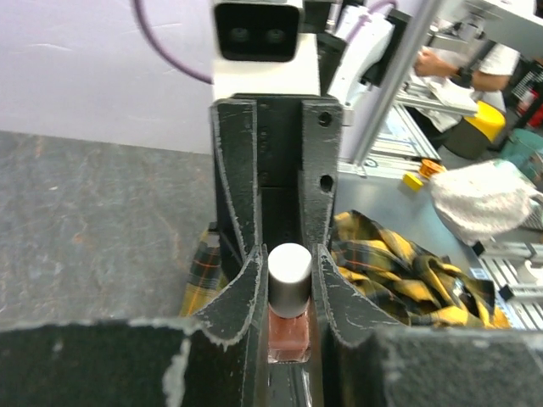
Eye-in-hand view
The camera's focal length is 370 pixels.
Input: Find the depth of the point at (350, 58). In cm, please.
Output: 40.7 centimetres
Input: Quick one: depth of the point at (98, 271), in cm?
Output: 56.1 centimetres
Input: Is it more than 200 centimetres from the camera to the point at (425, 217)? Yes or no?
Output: no
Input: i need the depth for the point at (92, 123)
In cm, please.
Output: 78.7 centimetres
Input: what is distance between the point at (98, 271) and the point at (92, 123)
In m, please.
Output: 0.370 metres
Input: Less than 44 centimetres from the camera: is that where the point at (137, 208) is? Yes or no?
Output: no
